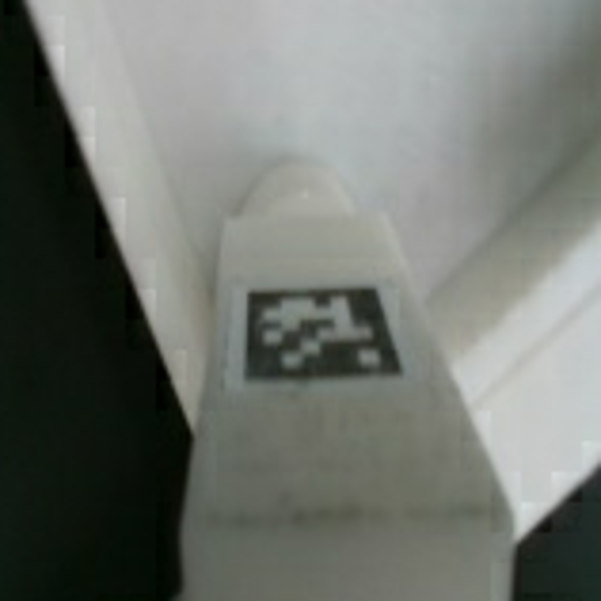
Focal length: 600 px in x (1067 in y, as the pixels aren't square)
<question>What distance separates the surface at (431, 176) from the surface at (150, 66)?</question>
<answer>67 millimeters</answer>
<question>What distance separates the surface at (203, 344) from the surface at (252, 161)?</question>
<answer>31 millimeters</answer>
<question>What distance separates the surface at (458, 58) from the surface at (580, 523)?</question>
<answer>78 millimeters</answer>
<question>What is the distance between the camera and the surface at (580, 523)?</question>
<answer>163 millimeters</answer>
<question>whats closer to the camera the surface at (203, 344) or the surface at (431, 176)</question>
<answer>The surface at (203, 344)</answer>
<question>How far away from the viewer does the surface at (458, 58) sit?</question>
<answer>142 millimeters</answer>
<question>Work out how far the surface at (511, 446) is from the camera's viewpoint.</question>
<answer>128 millimeters</answer>
<question>What's the camera's distance to the surface at (150, 66)?</question>
<answer>135 millimeters</answer>
